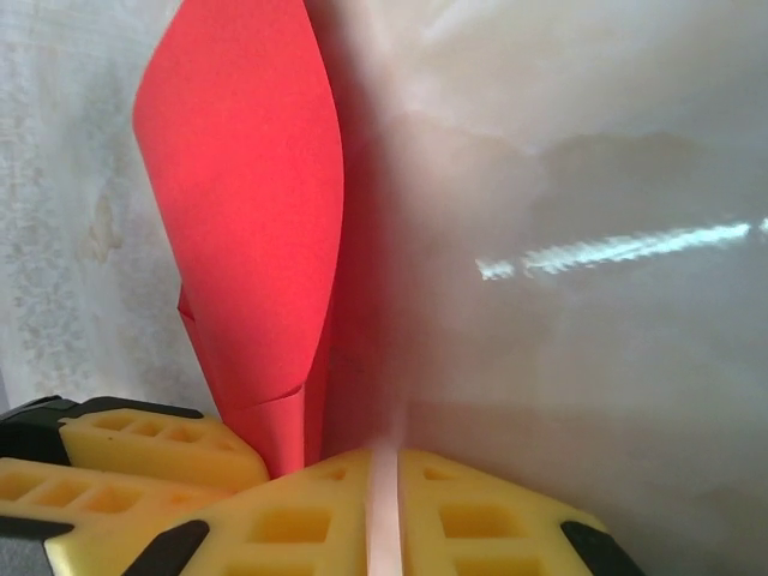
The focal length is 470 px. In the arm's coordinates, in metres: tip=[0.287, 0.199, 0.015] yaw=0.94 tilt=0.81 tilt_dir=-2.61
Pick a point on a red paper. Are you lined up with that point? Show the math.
Red paper: at (235, 125)
Going straight down, the gripper lands at: (407, 460)
Gap right in the picture ≈ -0.043 m
Gap up in the picture ≈ 0.071 m
Picture right, in the arm's axes = (cos(yaw), sin(yaw)) = (cos(0.94), sin(0.94)) = (0.590, 0.808)
Picture up, in the arm's axes = (-sin(yaw), cos(yaw)) = (-0.808, 0.590)
Move = gap right * picture right + gap up * picture up = -0.043 * (0.590, 0.808) + 0.071 * (-0.808, 0.590) = (-0.083, 0.007) m
Goal = tip + move = (0.287, 0.199) + (-0.083, 0.007) = (0.204, 0.206) m
Distance to move = sqrt((-0.083)^2 + 0.007^2) = 0.083 m
Lined up (within 0.02 m)? 0.083 >= 0.02, so no
